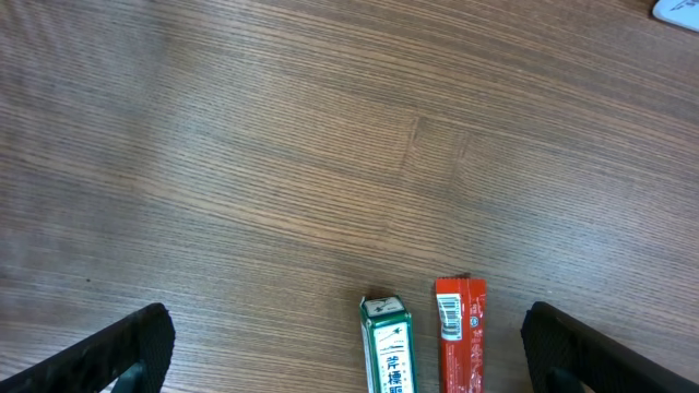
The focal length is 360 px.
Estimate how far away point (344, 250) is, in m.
0.242
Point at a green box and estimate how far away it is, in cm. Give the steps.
Location: (387, 320)
Edges: (364, 347), (412, 343)
Size in the image = sqrt((412 - 364)^2 + (347 - 343)^2) = 48 px
Real size: about 3.1 cm
Distance from the camera = focal length * real size / size in the image = 360 * 3.1 / 48 = 23.2 cm
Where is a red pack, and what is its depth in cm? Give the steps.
Location: (460, 290)
Edges: (441, 335), (483, 335)
Size in the image = 483 - 441 = 42 px
Real size: about 3.0 cm
Distance from the camera = focal length * real size / size in the image = 360 * 3.0 / 42 = 25.7 cm
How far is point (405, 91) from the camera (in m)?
0.234
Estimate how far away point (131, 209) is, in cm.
22.4
